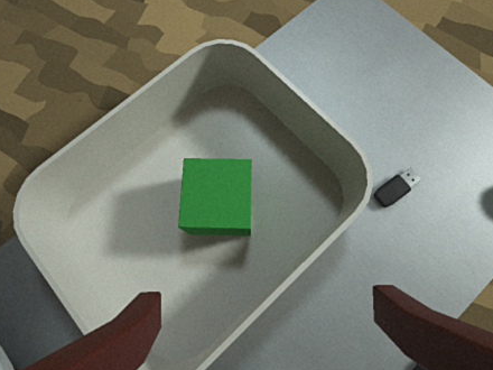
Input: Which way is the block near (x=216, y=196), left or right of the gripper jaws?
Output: Left!
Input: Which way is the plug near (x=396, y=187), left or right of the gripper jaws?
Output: Right!
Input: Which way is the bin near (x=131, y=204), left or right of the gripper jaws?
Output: Left!
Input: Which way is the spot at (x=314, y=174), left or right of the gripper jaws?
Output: Right!
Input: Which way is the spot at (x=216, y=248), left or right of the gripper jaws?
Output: Left!
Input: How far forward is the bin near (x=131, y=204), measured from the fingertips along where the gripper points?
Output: About 15 centimeters.
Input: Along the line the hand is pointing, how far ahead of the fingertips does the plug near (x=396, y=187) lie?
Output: The plug near (x=396, y=187): 14 centimeters.
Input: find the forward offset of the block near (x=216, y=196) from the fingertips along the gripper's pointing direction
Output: Something like 10 centimeters.
